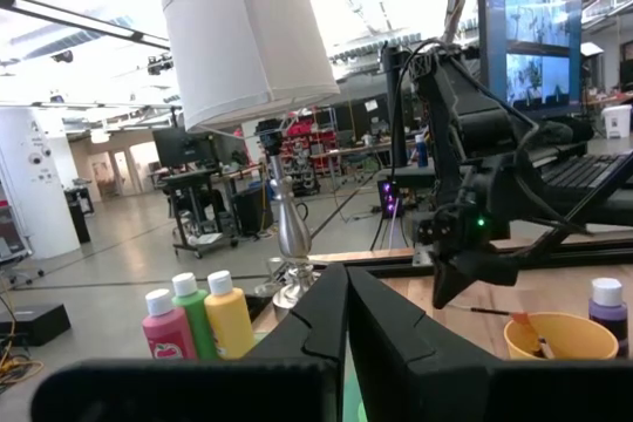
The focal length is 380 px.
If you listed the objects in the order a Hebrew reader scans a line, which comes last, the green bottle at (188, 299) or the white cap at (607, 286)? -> the green bottle
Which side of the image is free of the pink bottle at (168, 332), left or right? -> right
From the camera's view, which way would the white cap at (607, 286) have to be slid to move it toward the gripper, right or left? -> left
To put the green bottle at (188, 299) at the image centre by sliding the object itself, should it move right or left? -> right
